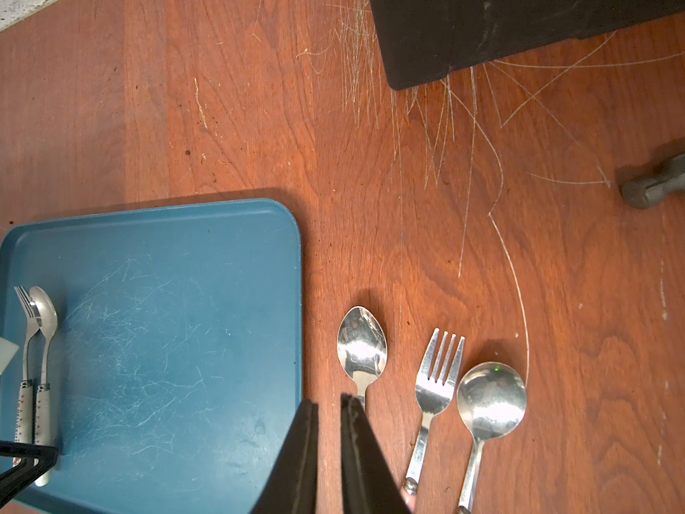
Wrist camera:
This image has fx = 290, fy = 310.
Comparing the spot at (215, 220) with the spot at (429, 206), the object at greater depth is the spot at (215, 220).
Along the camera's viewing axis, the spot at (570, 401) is 17.2 centimetres out.
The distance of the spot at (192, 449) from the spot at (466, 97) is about 33.0 centimetres.
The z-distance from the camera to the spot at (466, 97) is 19.9 centimetres.
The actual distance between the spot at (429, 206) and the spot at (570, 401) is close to 13.6 centimetres.
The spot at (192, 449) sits 23.8 centimetres from the camera.
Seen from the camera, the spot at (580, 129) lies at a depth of 18.0 centimetres.
